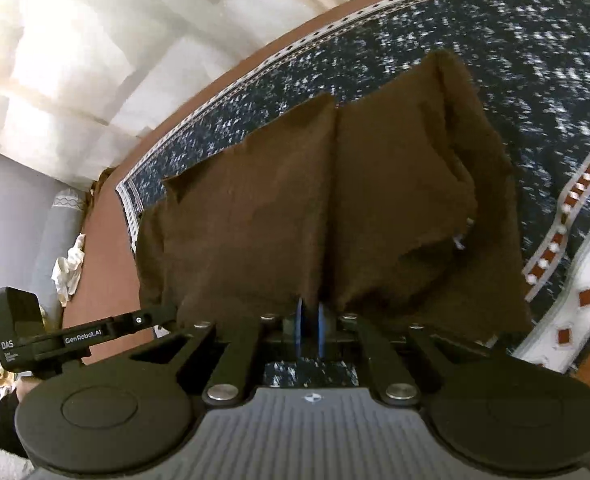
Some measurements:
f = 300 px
Checking point [230, 367] against point [92, 282], the farther from the camera turns out to be point [92, 282].
In camera coordinates, point [89, 45] has a depth of 0.373 metres.
In camera coordinates, point [466, 49] has a depth of 0.180 metres.
distance from point [77, 77] to point [136, 57] is roughly 0.161 metres
From the lens, point [77, 77] is about 0.432 metres away.
From the viewpoint of this photo, point [136, 57] is 0.420 metres away.
